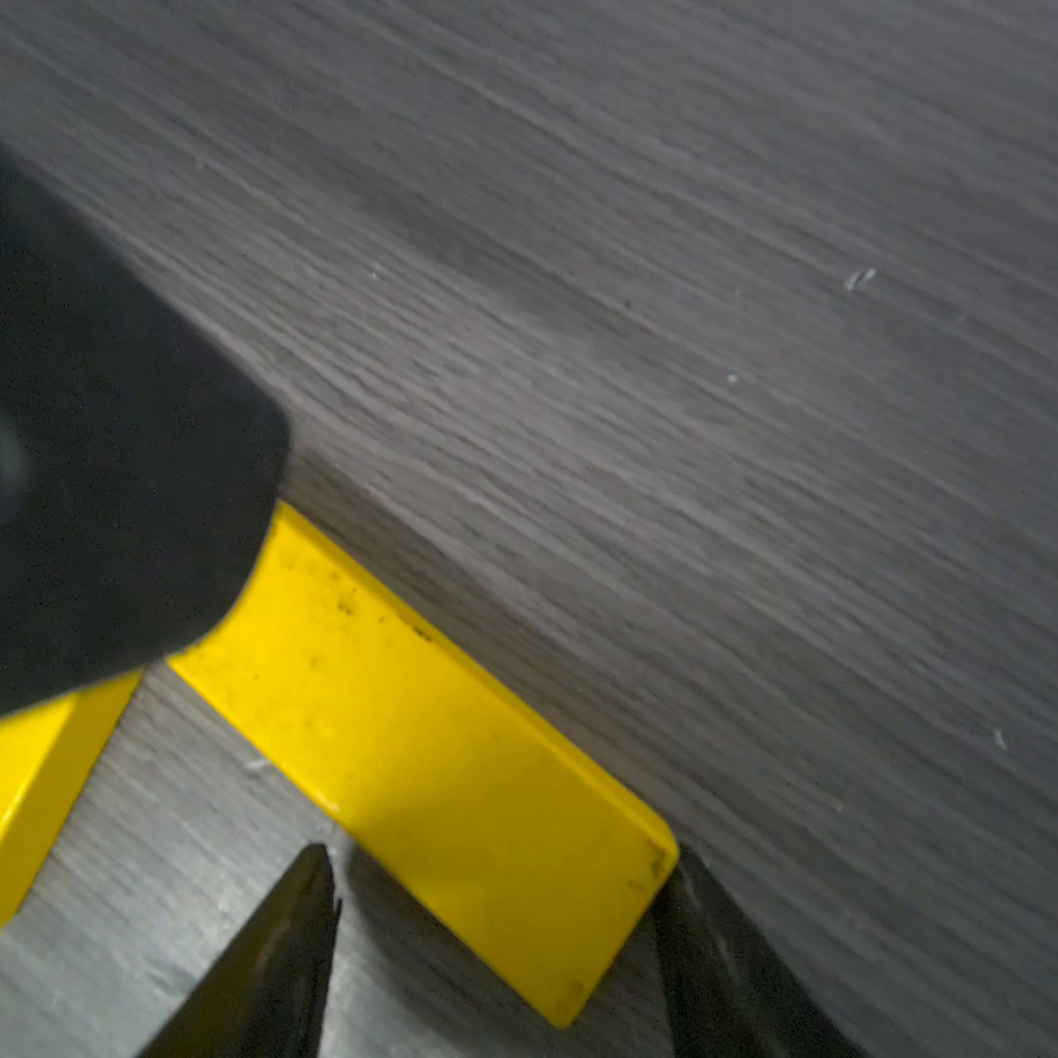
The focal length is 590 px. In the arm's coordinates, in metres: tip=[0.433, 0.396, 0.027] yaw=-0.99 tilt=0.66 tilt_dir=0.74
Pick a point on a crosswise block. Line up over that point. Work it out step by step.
Crosswise block: pixel (450, 761)
Spot straight below the gripper: (513, 870)
Offset right in the image ≈ -0.008 m
Offset up in the image ≈ 0.016 m
Image right, in the arm's axes = (cos(yaw), sin(yaw)) = (cos(-0.99), sin(-0.99)) = (0.549, -0.836)
Image up, in the arm's axes = (-sin(yaw), cos(yaw)) = (0.836, 0.549)
Move = offset right × image right + offset up × image up = -0.008 × (0.549, -0.836) + 0.016 × (0.836, 0.549) = (0.009, 0.015) m
New position = tip + move = (0.433, 0.396) + (0.009, 0.015) = (0.442, 0.411) m
Length of the move = √(0.009² + 0.015²) = 0.017 m
Lined up before the move (within 0.02 m)? 0.017 < 0.02, so yes
